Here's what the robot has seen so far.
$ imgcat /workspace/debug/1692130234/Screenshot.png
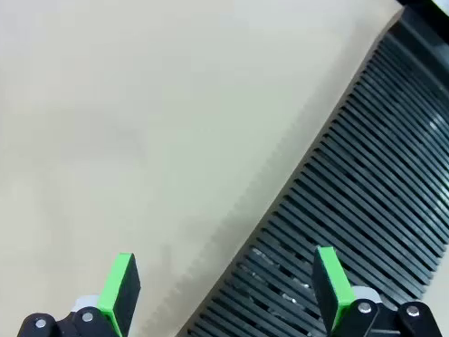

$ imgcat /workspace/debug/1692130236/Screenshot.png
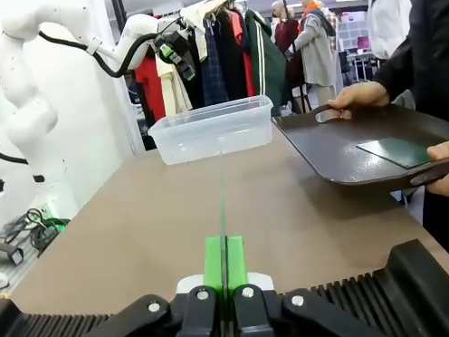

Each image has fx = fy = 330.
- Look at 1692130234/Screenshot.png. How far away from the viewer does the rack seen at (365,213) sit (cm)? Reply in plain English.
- Estimated at 25.0 cm.
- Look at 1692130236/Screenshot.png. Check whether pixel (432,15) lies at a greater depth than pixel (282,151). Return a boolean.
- false
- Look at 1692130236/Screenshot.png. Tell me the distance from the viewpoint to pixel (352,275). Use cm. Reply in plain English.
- It's roughly 31.0 cm from the lens.
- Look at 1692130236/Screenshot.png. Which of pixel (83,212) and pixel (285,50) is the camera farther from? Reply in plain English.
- pixel (285,50)
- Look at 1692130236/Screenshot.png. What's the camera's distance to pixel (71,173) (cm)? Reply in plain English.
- Close to 200.4 cm.
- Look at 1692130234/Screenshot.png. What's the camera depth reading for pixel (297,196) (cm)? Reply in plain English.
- I'd say 24.7 cm.
